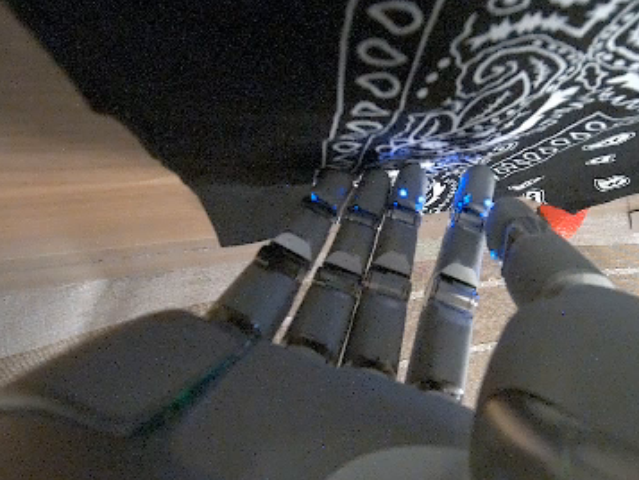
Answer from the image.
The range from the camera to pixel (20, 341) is 69.0 centimetres.
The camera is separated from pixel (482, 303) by 69.5 centimetres.
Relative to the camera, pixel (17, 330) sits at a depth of 69.2 centimetres.
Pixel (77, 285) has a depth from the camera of 70.0 centimetres.
